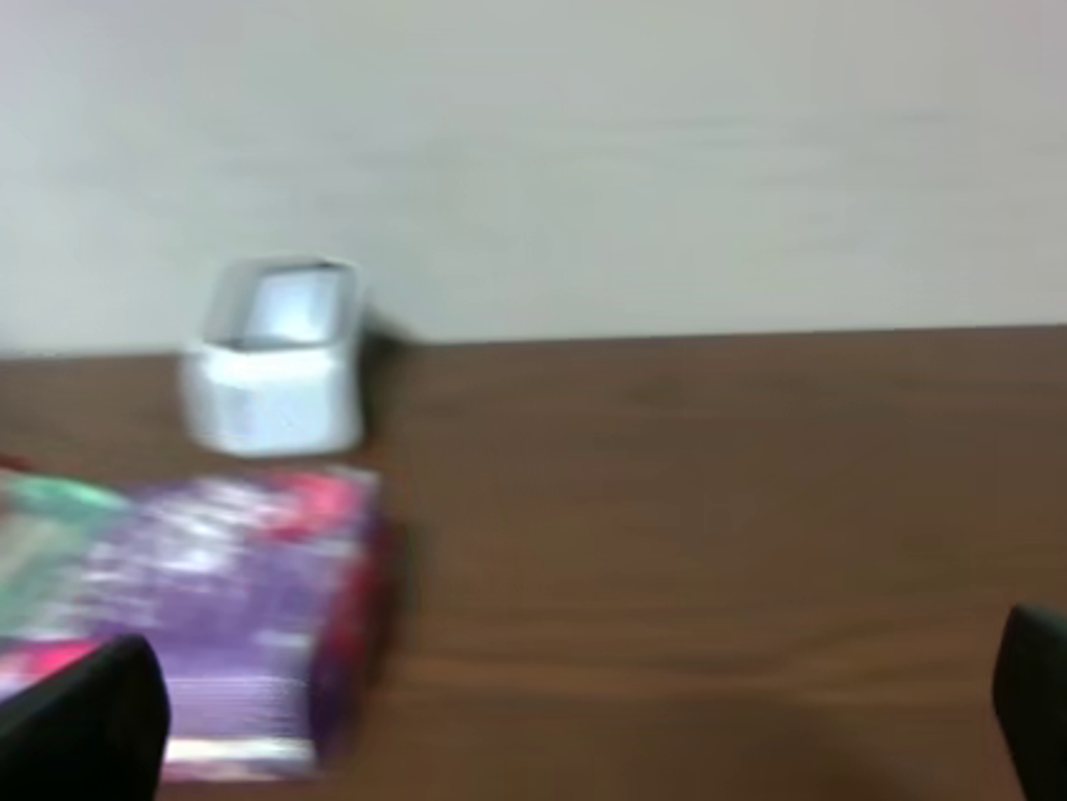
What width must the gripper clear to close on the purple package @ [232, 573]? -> 10.3 cm.
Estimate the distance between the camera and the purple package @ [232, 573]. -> 31.0 cm.
